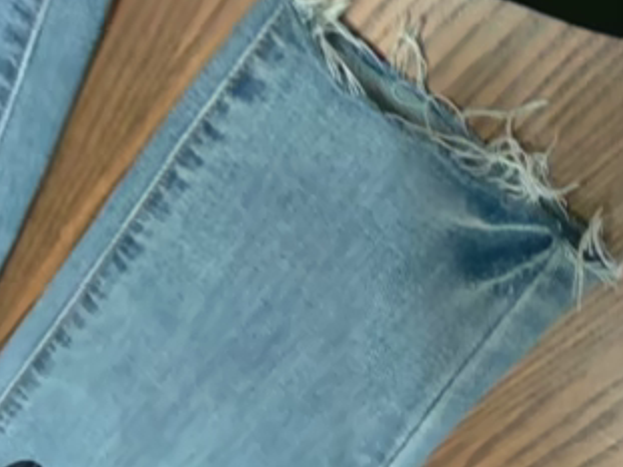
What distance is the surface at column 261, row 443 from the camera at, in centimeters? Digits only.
26.6
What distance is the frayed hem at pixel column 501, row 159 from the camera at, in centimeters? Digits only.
18.5
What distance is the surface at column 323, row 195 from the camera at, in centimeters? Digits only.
21.3
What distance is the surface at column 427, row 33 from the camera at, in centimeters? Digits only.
18.1
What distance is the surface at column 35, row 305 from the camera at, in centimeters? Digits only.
28.6
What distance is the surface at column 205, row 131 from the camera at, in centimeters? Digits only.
22.1
